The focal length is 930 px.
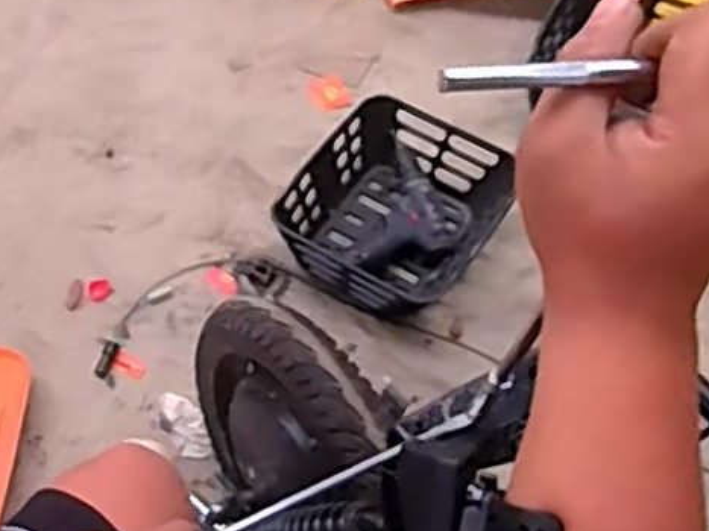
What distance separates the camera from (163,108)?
168.0 cm

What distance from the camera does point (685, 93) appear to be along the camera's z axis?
0.34 metres

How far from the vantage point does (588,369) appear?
1.243 ft

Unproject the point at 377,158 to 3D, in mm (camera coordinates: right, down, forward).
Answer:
(31, -184, 1653)

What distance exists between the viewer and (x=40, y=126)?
1618 millimetres

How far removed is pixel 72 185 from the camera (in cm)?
153.5

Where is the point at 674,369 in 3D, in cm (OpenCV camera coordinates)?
(11.7, 4.0, 39.0)

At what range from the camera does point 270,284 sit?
1.47m

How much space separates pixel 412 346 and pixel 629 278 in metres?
1.11

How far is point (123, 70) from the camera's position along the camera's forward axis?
1729 mm

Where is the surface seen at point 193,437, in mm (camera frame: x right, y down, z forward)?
(-225, 241, 1286)

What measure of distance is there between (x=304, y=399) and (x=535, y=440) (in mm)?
529

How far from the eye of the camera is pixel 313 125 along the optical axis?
1740 mm

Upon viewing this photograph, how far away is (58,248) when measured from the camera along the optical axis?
4.767 feet
